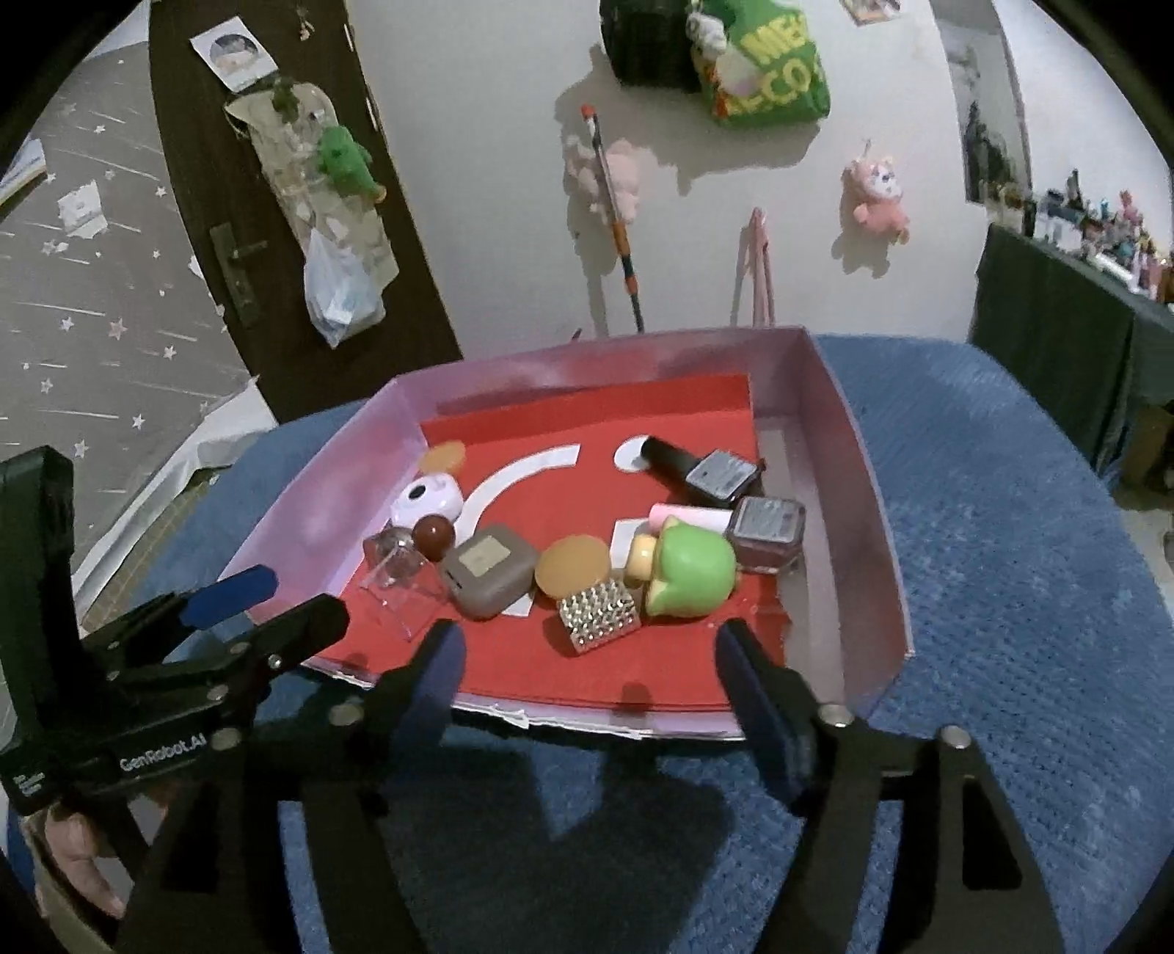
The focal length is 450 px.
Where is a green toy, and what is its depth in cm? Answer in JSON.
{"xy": [687, 568], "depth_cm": 17.5}
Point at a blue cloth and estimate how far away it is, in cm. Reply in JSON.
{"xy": [519, 842], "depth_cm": 13.6}
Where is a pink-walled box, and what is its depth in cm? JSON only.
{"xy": [850, 641], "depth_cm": 15.4}
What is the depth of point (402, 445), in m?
0.346
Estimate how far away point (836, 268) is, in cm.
102.6
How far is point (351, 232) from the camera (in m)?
0.915
